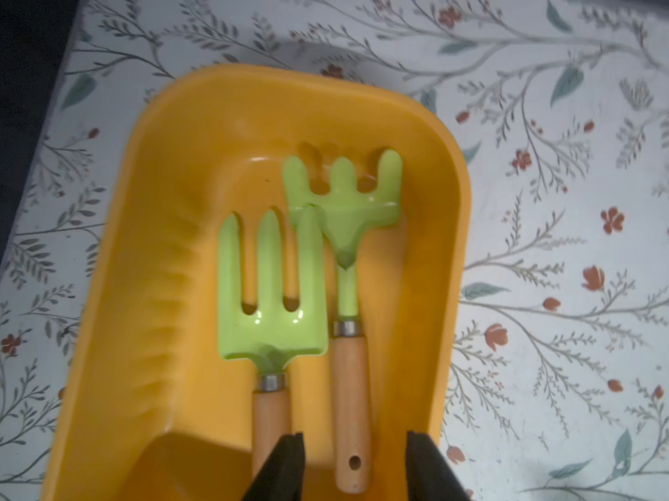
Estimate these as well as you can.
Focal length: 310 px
Which vertical edge of the picture, left or right, is nearest to the storage box at (138, 285)?
Answer:
left
Mirror this picture across its vertical midline: is the storage box at (138, 285) now left or right of centre?
Answer:
right
